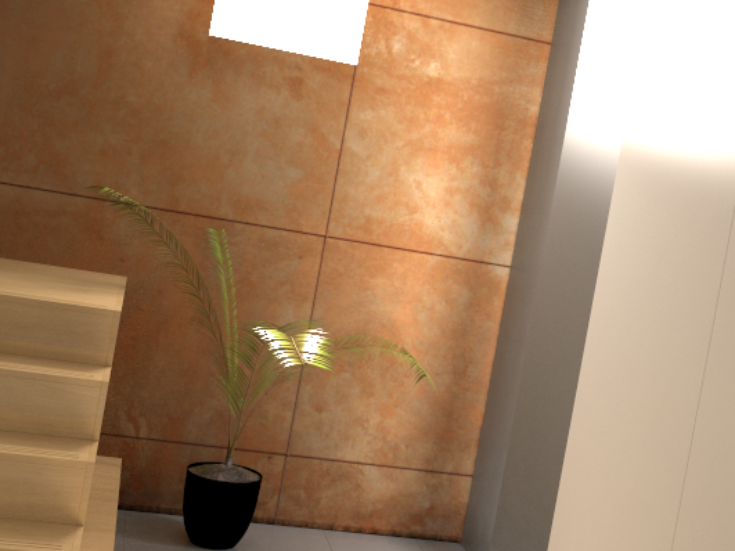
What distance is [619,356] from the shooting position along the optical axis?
3370 mm

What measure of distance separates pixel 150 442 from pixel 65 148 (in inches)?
47.6

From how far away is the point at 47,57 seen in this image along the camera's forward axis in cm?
484

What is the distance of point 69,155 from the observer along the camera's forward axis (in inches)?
193

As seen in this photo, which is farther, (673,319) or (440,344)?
(440,344)

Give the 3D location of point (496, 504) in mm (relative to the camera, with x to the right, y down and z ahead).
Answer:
(517, 917, 4928)

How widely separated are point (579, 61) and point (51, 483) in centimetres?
226

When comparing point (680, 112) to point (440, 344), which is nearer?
point (680, 112)

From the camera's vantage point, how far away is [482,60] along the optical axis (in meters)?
5.12

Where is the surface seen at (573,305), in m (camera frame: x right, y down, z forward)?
(0.70, 0.10, 4.16)

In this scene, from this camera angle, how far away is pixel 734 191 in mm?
2837

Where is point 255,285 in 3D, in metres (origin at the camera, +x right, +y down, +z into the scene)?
(-0.45, 0.04, 5.07)

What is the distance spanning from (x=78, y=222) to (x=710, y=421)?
2920 millimetres

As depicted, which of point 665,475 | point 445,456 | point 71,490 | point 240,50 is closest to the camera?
point 665,475

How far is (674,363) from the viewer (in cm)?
302

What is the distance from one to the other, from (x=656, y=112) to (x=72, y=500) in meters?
1.95

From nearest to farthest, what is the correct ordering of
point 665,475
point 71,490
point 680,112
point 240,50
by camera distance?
point 665,475
point 680,112
point 71,490
point 240,50

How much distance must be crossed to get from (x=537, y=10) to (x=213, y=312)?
185cm

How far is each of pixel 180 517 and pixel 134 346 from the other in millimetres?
717

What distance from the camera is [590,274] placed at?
408cm

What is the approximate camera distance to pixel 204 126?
4962 mm

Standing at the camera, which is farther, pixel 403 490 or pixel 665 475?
pixel 403 490

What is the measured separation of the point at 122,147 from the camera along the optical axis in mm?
4922
